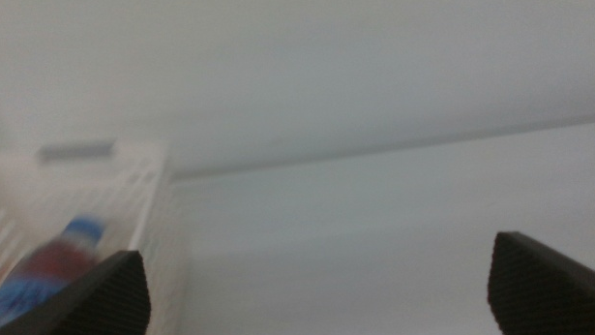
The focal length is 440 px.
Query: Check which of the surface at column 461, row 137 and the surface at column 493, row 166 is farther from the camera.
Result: The surface at column 461, row 137
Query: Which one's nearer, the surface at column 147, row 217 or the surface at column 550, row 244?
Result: The surface at column 147, row 217
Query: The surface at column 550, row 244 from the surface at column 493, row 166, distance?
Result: 14.0 centimetres
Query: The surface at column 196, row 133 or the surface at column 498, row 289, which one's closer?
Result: The surface at column 498, row 289
